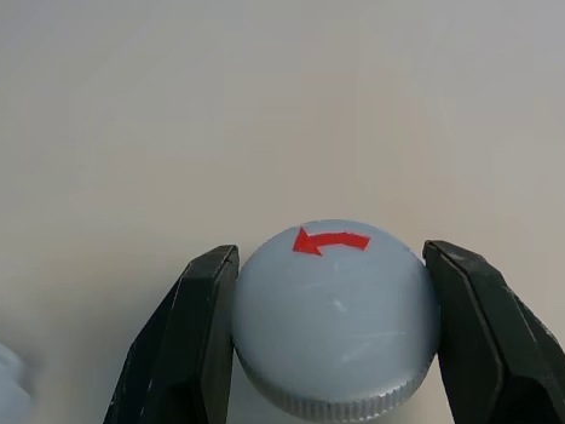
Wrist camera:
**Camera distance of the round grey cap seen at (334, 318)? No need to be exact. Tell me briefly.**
The round grey cap seen at (334, 318) appears at a camera distance of 4 in.

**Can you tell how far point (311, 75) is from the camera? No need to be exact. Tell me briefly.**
In this image, the depth of point (311, 75) is roughly 10 in.

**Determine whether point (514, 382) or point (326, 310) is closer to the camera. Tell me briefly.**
Looking at point (514, 382) and point (326, 310), what sits nearer the lens is point (514, 382).

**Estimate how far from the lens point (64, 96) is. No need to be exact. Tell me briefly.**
From where the picture was taken, point (64, 96) is about 10 in away.

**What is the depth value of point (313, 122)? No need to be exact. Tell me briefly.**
The camera sees point (313, 122) at a depth of 9 in.

